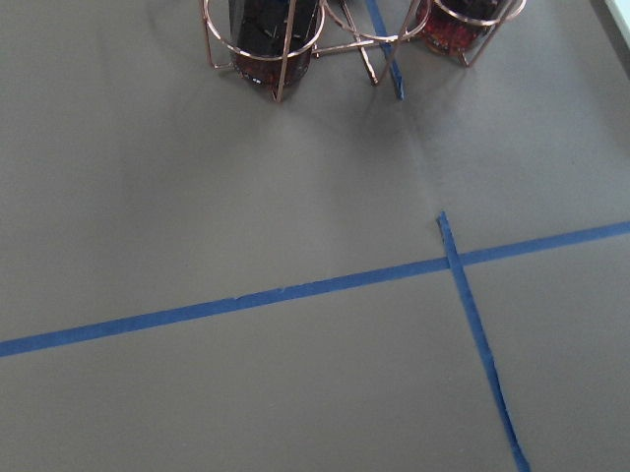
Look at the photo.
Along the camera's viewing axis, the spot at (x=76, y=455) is 27.7 cm out.
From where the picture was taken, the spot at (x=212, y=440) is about 28.9 cm away.
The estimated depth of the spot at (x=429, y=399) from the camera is 31.3 cm.
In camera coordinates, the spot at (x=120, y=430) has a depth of 28.4 cm.
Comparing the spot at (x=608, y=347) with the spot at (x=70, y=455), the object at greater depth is the spot at (x=608, y=347).
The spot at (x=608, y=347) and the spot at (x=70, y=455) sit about 37.6 cm from each other.
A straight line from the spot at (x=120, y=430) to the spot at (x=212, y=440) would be 5.7 cm long.
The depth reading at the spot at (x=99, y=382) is 29.1 cm.
